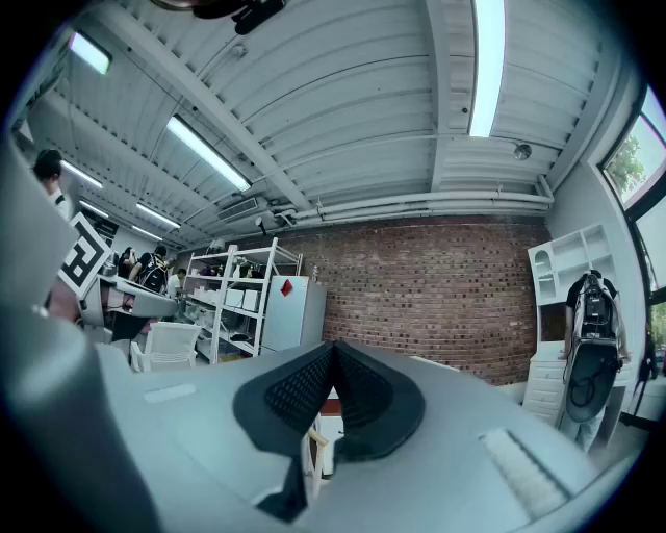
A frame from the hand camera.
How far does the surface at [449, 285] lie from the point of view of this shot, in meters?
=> 1.516 m
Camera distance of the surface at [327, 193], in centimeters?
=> 218.7 cm
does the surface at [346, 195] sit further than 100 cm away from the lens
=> Yes
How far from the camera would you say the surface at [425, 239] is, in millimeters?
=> 1772 mm
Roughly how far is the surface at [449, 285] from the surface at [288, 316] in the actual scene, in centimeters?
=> 176.2 cm
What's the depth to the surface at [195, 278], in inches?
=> 108.5 in
